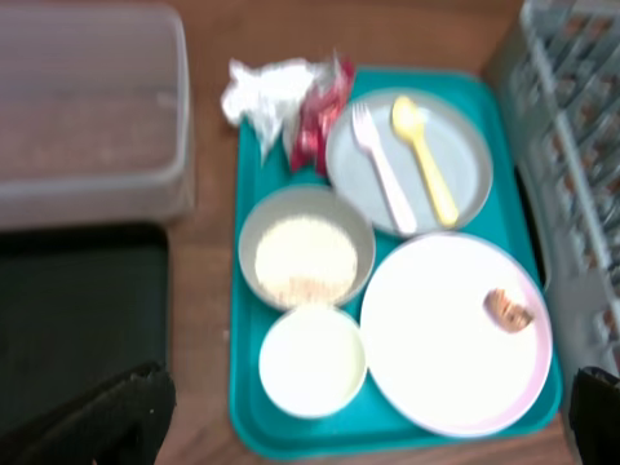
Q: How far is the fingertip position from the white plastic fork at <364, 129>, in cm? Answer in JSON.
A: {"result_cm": 41.3}
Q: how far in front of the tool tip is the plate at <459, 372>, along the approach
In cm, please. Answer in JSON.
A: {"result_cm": 22.5}
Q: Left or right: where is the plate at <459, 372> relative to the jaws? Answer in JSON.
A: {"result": "right"}
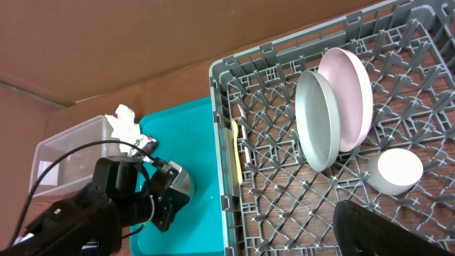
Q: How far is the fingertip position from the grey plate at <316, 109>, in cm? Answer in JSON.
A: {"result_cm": 39.0}
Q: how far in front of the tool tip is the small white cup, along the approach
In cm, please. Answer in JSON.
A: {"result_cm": 22.5}
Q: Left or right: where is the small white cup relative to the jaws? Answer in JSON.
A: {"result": "right"}
